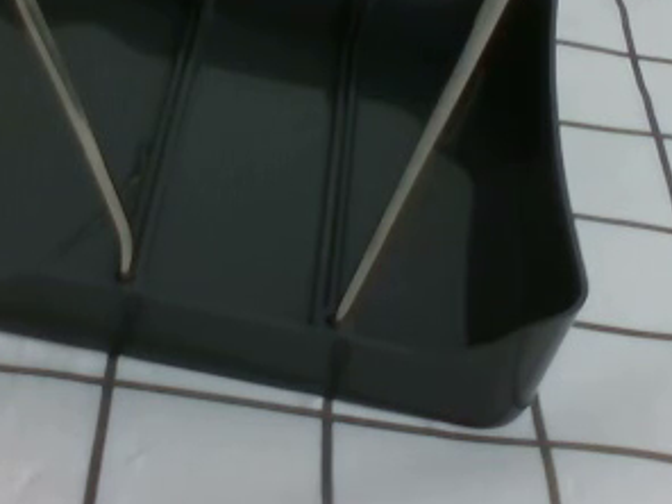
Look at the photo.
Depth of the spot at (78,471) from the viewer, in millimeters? Around 298 mm
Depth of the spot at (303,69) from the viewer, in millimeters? Around 408 mm
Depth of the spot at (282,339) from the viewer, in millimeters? Around 314 mm
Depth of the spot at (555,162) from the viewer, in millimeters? Around 370 mm
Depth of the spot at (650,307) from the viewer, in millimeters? Around 374 mm
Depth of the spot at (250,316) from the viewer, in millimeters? Around 310 mm
